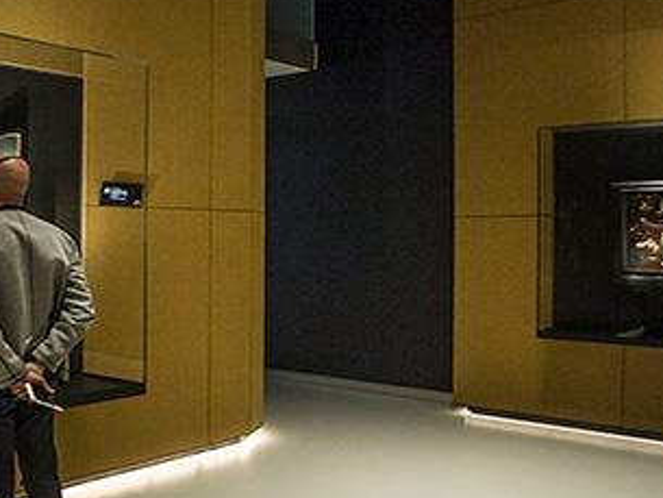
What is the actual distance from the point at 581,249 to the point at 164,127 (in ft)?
10.5

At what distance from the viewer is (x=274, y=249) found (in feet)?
28.0

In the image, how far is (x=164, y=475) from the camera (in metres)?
4.86

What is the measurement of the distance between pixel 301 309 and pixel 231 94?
3.25 meters

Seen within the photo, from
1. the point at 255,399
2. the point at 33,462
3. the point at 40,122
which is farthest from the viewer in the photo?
the point at 255,399

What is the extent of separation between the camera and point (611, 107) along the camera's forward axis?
632 cm

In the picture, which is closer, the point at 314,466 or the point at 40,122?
the point at 40,122

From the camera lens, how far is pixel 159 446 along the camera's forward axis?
198 inches

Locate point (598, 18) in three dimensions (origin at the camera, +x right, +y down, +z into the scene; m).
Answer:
(1.81, -1.59, 6.40)

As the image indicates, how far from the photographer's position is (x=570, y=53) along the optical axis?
21.3 ft

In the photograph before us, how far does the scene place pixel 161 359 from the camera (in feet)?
16.5

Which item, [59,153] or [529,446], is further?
[529,446]

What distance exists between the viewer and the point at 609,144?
21.2ft

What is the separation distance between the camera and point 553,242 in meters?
6.61

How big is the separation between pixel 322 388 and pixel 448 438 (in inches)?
81.6

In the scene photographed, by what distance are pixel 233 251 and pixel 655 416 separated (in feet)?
9.81

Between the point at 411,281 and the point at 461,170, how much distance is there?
116 centimetres

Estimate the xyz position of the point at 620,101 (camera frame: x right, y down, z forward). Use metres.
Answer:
(1.92, -1.00, 6.29)

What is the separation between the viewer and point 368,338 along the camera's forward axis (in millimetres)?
7939

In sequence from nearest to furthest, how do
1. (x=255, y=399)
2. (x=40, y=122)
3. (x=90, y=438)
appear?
(x=40, y=122) < (x=90, y=438) < (x=255, y=399)

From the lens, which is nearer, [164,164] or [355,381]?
[164,164]

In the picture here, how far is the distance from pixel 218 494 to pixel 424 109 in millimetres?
4098

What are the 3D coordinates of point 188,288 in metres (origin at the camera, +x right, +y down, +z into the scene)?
(-0.86, 0.24, 5.21)
